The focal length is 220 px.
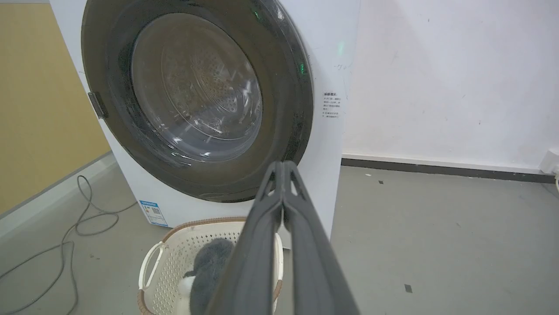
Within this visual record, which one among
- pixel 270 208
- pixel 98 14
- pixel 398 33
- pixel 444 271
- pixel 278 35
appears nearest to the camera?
pixel 270 208

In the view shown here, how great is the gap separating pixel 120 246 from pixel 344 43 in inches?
34.78

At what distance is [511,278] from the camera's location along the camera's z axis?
21.61 inches

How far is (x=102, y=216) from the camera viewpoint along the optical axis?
83.0 centimetres

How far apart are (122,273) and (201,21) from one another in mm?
723

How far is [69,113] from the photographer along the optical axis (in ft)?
2.983

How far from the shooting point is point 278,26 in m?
0.306

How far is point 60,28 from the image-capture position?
1.390ft

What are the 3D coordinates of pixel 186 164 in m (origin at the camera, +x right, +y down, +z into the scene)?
(-0.221, 0.019, 0.511)

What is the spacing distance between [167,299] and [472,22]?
1.184 m

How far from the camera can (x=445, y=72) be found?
0.736 metres

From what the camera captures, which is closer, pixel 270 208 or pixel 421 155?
pixel 270 208

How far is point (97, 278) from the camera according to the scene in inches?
23.96

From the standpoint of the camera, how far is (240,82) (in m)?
0.446

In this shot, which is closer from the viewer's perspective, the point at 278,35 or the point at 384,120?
the point at 278,35

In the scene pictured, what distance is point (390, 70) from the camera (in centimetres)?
77.0

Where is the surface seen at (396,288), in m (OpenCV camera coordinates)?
(0.318, 0.354, 0.560)

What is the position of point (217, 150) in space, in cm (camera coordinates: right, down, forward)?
(-15.3, -1.4, 53.7)

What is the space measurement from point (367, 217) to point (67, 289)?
971 mm

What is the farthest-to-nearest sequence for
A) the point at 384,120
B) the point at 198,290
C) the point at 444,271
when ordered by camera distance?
1. the point at 384,120
2. the point at 444,271
3. the point at 198,290

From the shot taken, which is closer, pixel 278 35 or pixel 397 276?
pixel 278 35

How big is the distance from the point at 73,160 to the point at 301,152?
45.13 inches

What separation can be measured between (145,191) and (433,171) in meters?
1.142
